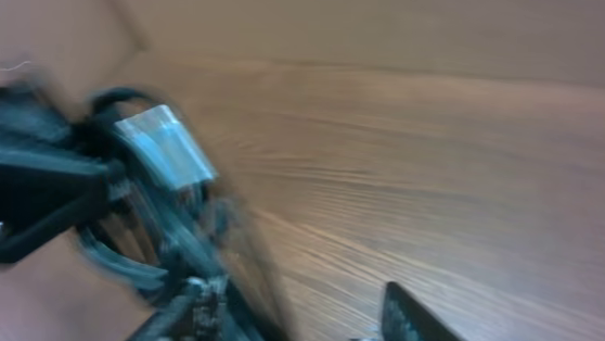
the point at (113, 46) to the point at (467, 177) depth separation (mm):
503
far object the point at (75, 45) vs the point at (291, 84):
point at (75, 45)
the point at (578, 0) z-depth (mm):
477
